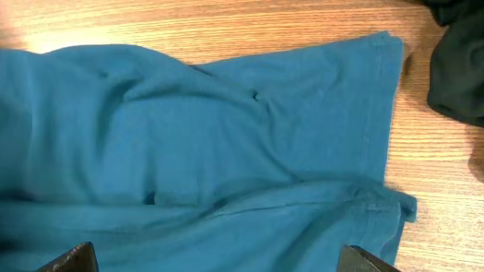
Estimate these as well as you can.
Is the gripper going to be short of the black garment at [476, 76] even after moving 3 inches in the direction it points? Yes.
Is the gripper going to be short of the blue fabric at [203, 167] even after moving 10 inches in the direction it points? No.
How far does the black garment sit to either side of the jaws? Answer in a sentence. The left-right offset of the black garment with respect to the end effector is 7.8 inches to the right.
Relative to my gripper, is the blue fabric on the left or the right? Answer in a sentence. To reach the blue fabric, the hand has to go left.
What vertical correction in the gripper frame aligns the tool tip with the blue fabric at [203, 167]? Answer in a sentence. The up/down offset of the blue fabric at [203, 167] from the tool axis, in the gripper frame, is 2.7 inches down.
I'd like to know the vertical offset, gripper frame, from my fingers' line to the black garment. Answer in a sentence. In the wrist camera image, the vertical offset of the black garment from the gripper's pointing line is 1.0 inches up.
